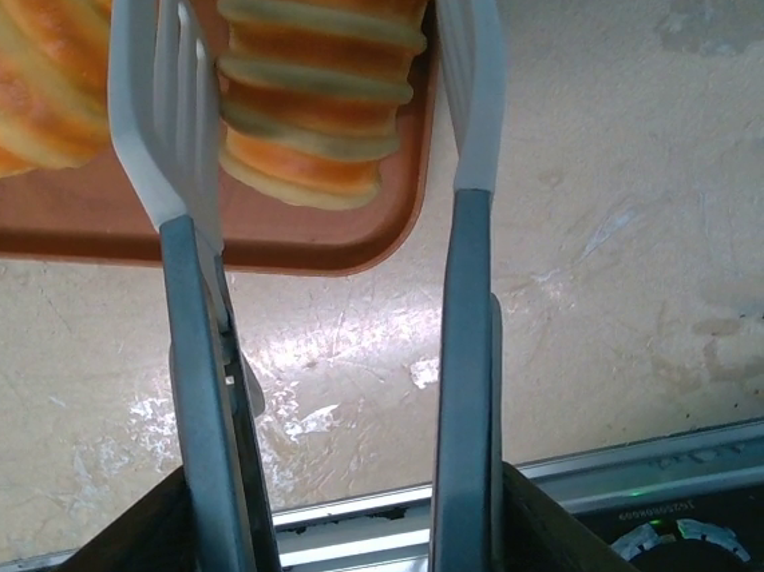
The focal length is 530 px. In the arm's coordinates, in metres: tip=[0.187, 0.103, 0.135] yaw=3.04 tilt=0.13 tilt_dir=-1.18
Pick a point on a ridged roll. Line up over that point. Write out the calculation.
Ridged roll: pixel (316, 63)
Spot straight below the gripper: (364, 275)
Gap right in the image: about -0.012 m
Gap up in the image: about 0.078 m
Image right, in the arm's axes = (cos(yaw), sin(yaw)) = (cos(3.04), sin(3.04)) = (-0.995, 0.101)
Image up, in the arm's axes = (-sin(yaw), cos(yaw)) = (-0.101, -0.995)
Move = gap right * image right + gap up * image up = -0.012 * (-0.995, 0.101) + 0.078 * (-0.101, -0.995) = (0.004, -0.079) m
Goal = tip + move = (0.187, 0.103) + (0.004, -0.079) = (0.191, 0.024) m
Length of the move = sqrt(0.004^2 + (-0.079)^2) = 0.079 m
Lined up before moving (within 0.02 m)? 0.079 >= 0.02, so no
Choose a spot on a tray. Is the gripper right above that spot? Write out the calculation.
Tray: pixel (72, 214)
Spot straight below the gripper: (364, 275)
Gap right in the image: about -0.118 m
Gap up in the image: about 0.027 m
Image right, in the arm's axes = (cos(yaw), sin(yaw)) = (cos(3.04), sin(3.04)) = (-0.995, 0.101)
Image up, in the arm's axes = (-sin(yaw), cos(yaw)) = (-0.101, -0.995)
Move = gap right * image right + gap up * image up = -0.118 * (-0.995, 0.101) + 0.027 * (-0.101, -0.995) = (0.115, -0.039) m
Goal = tip + move = (0.187, 0.103) + (0.115, -0.039) = (0.302, 0.064) m
Length of the move = sqrt(0.115^2 + (-0.039)^2) = 0.121 m
Lined up (within 0.02 m)? 0.121 >= 0.02, so no
